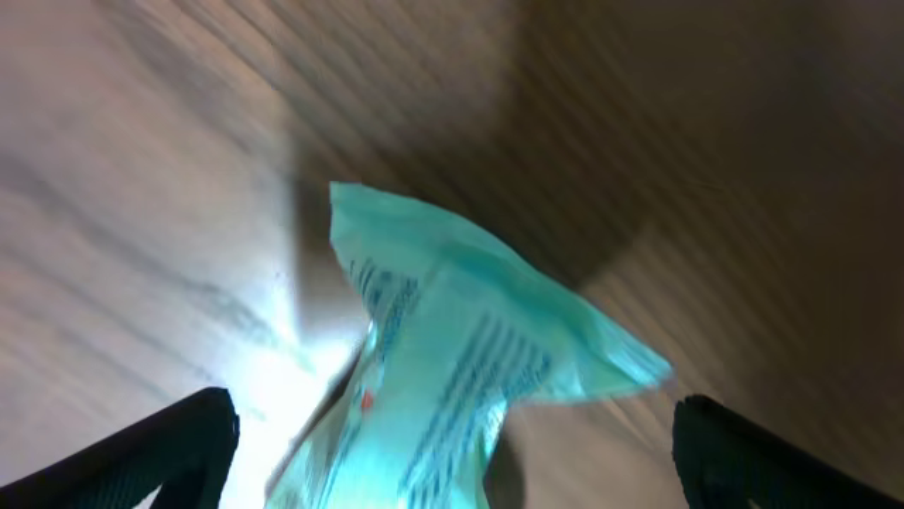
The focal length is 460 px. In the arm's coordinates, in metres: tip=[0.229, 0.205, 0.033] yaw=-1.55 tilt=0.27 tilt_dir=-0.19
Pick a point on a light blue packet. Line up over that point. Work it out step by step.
Light blue packet: pixel (488, 341)
Going straight down, the gripper lands at: (450, 417)
Offset right in the image ~ 0.008 m
Offset up in the image ~ 0.015 m
Image right, in the arm's axes = (cos(yaw), sin(yaw)) = (cos(-1.55), sin(-1.55)) = (0.021, -1.000)
Image up, in the arm's axes = (-sin(yaw), cos(yaw)) = (1.000, 0.021)
Move = offset right * image right + offset up * image up = 0.008 * (0.021, -1.000) + 0.015 * (1.000, 0.021) = (0.015, -0.008) m
Target = tip + move = (0.229, 0.205) + (0.015, -0.008) = (0.244, 0.197) m
Length of the move = sqrt(0.015**2 + (-0.008)**2) = 0.017 m
Lined up before the move (within 0.02 m)? 0.017 < 0.02, so yes
